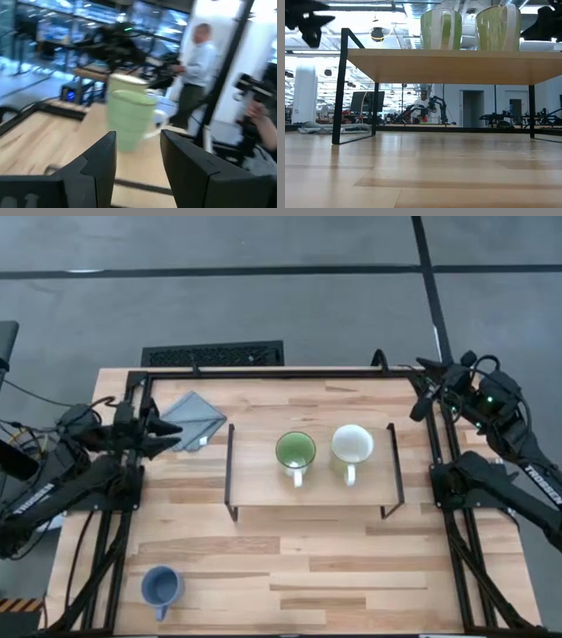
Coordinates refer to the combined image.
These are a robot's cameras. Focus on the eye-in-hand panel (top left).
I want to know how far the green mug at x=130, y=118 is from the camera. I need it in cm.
Looks like 33.4 cm.

